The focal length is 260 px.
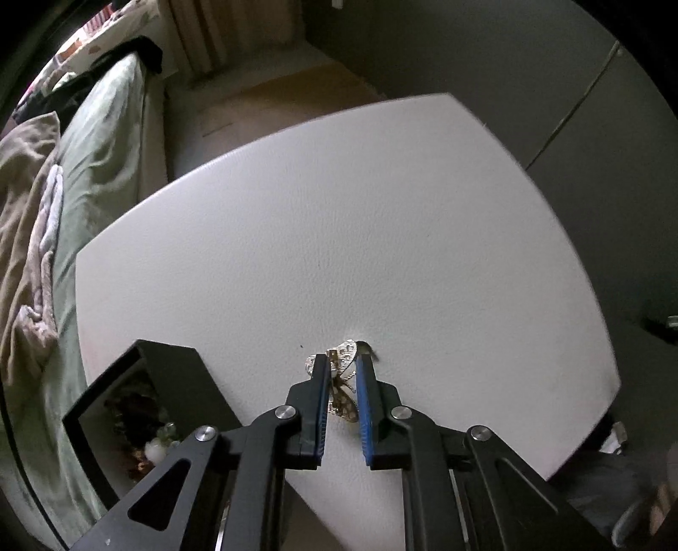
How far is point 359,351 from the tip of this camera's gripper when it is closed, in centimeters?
2.0

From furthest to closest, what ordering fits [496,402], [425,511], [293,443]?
[496,402], [293,443], [425,511]

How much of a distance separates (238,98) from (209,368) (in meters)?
1.160

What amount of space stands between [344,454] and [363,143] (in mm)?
224

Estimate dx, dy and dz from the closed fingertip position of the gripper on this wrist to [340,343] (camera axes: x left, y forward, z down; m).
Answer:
(0.000, 0.020, -0.006)

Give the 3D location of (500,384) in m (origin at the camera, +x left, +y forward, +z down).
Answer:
(-0.106, 0.142, 0.060)

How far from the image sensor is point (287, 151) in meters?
0.185

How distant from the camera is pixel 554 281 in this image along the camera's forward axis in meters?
0.158

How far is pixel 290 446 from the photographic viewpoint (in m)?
0.068

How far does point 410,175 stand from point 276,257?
117 millimetres

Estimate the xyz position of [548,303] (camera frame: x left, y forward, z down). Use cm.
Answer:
(-16.0, 15.4, 0.7)

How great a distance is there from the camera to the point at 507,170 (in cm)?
18.1

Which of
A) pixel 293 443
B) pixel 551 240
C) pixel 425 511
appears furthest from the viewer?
pixel 551 240

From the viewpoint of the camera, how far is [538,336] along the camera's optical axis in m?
0.149

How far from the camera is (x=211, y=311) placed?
0.504 ft

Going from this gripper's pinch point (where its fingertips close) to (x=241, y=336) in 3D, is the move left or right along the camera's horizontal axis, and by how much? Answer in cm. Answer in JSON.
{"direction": "left", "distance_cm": 6.1}

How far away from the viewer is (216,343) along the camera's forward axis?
149 mm

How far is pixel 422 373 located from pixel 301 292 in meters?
0.088

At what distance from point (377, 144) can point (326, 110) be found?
815 millimetres

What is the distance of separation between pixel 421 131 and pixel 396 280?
0.145 meters

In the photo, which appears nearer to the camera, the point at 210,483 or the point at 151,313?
the point at 210,483

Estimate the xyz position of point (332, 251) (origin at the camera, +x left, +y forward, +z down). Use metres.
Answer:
(0.006, 0.164, -0.027)

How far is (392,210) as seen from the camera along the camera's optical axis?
0.563 ft

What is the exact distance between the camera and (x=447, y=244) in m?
0.166

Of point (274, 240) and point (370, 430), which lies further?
point (274, 240)

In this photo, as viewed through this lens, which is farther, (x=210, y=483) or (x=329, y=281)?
(x=329, y=281)

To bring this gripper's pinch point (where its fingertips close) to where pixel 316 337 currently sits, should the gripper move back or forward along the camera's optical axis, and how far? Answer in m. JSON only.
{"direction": "forward", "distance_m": 0.021}
